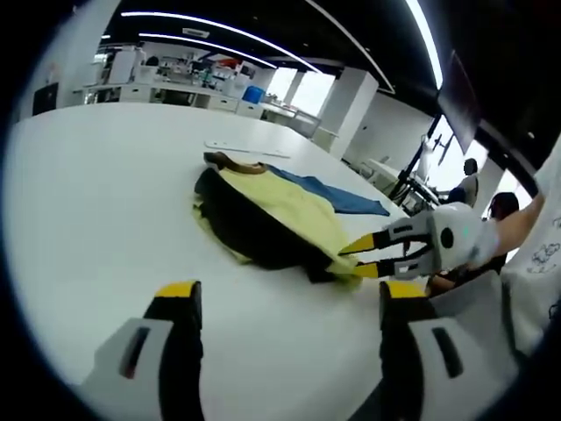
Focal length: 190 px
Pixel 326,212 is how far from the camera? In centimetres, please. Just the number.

37.1

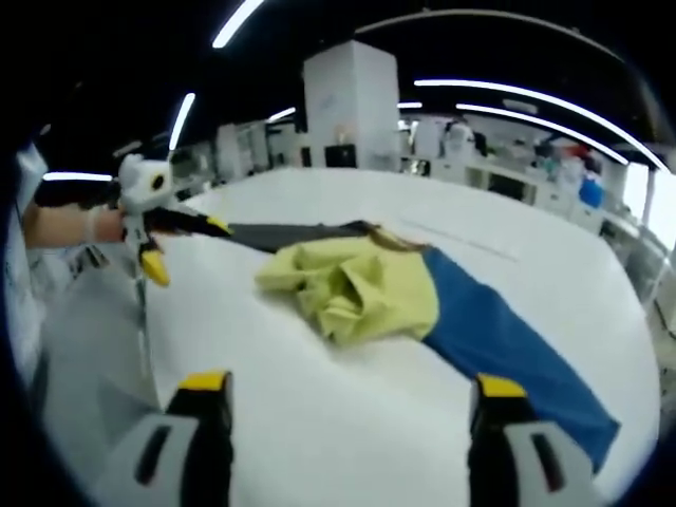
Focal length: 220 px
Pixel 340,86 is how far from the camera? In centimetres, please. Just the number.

214.7

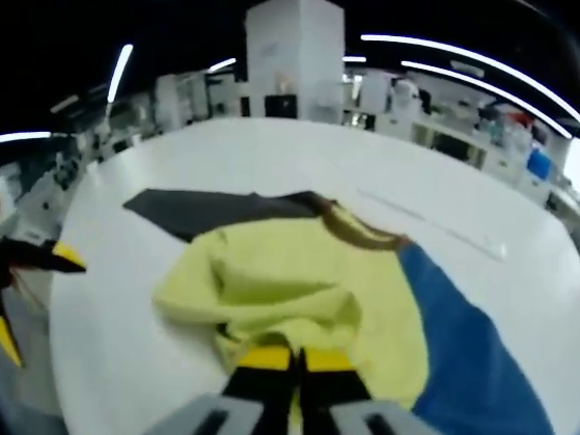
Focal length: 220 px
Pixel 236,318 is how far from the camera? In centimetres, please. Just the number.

13.3

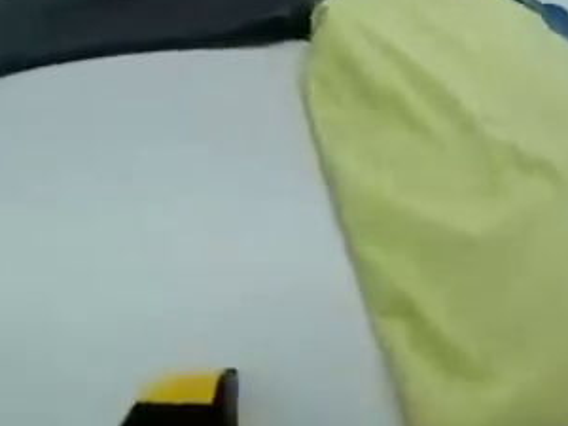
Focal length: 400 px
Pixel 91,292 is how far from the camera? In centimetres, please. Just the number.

14.3

